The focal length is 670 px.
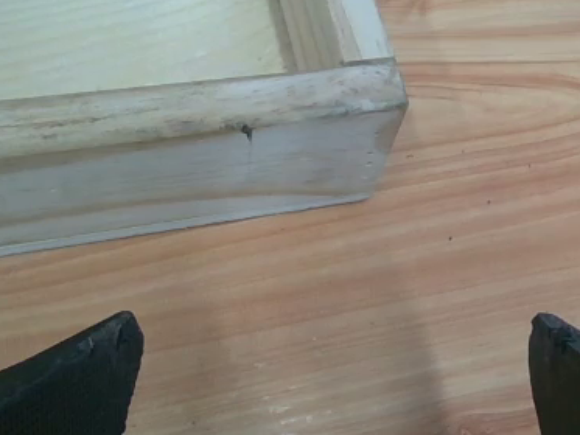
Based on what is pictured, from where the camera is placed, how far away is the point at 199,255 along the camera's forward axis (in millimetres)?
211

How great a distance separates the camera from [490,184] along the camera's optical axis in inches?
9.22

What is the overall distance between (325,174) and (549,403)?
0.099 metres

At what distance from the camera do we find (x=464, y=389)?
19.9cm

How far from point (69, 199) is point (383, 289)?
0.316 ft

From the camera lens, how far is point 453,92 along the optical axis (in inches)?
9.90

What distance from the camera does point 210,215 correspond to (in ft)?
0.684

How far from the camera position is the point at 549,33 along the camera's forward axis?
0.272 m

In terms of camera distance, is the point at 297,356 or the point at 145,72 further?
the point at 145,72

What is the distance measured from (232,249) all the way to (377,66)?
0.073 m

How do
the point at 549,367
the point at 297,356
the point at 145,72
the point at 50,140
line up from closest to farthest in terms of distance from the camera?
the point at 549,367 < the point at 50,140 < the point at 297,356 < the point at 145,72

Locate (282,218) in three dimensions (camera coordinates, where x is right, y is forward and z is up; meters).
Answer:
(-0.002, 0.219, 0.000)

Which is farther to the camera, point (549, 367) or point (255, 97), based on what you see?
point (255, 97)

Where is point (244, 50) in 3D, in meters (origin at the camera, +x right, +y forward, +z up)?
(-0.015, 0.244, 0.059)

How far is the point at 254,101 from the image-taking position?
17.4 cm

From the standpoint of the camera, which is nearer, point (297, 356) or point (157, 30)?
point (297, 356)

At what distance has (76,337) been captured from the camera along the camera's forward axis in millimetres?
129

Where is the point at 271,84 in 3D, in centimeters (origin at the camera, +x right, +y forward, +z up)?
(-0.4, 17.6, 3.4)

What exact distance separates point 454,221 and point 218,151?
9.0 centimetres

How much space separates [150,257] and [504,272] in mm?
115

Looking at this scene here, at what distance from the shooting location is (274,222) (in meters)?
0.218

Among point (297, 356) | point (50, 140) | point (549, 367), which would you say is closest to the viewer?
point (549, 367)

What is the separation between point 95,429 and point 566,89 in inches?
8.57
